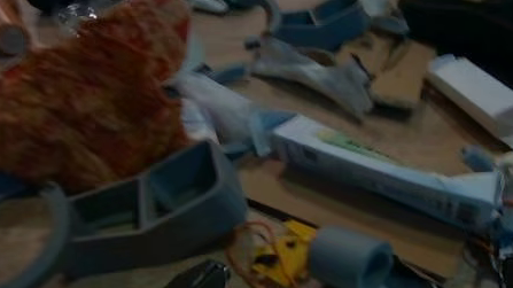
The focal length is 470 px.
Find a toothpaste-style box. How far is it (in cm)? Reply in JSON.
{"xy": [379, 168], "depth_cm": 23.9}
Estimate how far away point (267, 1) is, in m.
0.412
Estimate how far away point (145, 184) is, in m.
0.240
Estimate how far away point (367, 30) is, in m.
0.430
